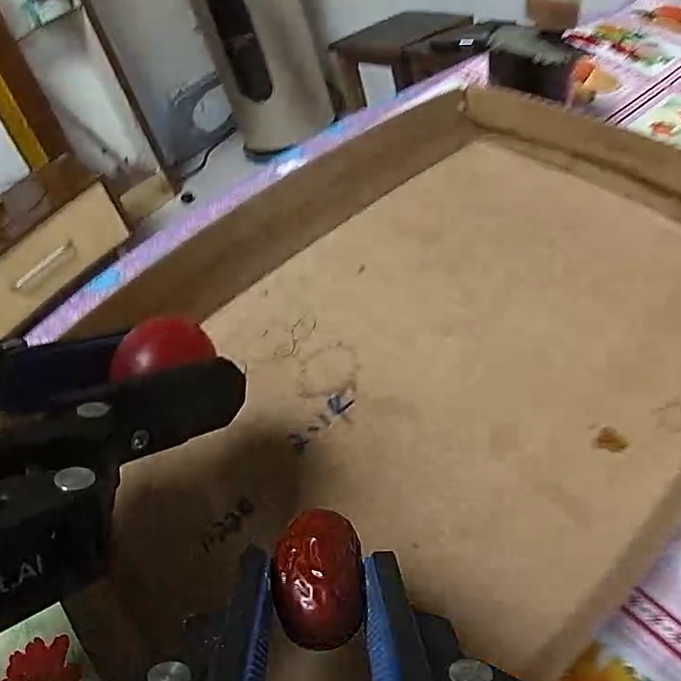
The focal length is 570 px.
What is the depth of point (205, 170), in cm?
200.7
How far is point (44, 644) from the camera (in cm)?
17.6
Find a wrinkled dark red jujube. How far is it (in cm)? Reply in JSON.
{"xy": [319, 578], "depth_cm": 11.1}
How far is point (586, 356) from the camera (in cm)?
19.2
